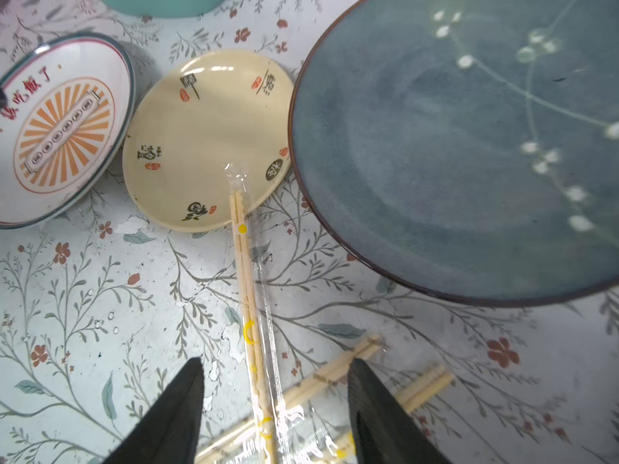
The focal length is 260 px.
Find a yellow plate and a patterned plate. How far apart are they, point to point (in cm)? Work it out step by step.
Yellow plate: at (210, 120), depth ≈ 23.0 cm
Patterned plate: at (65, 116), depth ≈ 27.1 cm
Gap across the image ≈ 16.2 cm
Depth gap = 27.1 − 23.0 = 4.1 cm
Total distance = √(gap across the image² + depth gap²) = √(16.2² + 4.1²) = 16.7 cm
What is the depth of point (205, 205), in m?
0.204
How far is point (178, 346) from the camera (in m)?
0.185
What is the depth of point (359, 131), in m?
0.184
